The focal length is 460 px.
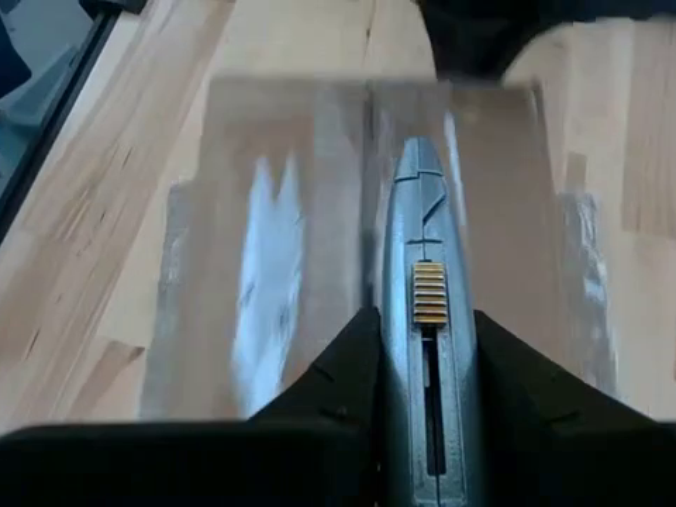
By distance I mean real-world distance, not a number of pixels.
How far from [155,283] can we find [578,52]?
1.312 ft

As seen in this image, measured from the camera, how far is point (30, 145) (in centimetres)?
39.9

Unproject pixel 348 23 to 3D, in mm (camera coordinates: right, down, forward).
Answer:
(10, -211, 417)

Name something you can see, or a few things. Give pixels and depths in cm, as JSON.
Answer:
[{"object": "grey knife", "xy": [421, 241], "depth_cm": 9.4}]

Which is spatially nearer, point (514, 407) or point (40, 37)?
point (514, 407)

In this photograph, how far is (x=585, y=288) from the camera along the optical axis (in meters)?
0.315

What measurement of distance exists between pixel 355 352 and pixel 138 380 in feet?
0.970

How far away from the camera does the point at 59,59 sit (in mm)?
427

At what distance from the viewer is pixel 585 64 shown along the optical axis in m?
0.377

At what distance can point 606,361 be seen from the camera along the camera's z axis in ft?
0.976

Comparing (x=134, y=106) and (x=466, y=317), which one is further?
(x=134, y=106)

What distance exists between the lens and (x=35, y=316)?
1.155 ft

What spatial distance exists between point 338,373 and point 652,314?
324 mm

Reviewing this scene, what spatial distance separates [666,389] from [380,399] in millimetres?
312

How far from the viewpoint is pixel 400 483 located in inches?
2.73

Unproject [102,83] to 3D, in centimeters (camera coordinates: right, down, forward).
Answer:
(-20.5, -14.9, 41.7)

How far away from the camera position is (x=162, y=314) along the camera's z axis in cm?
34.2

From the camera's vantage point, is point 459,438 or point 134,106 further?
point 134,106
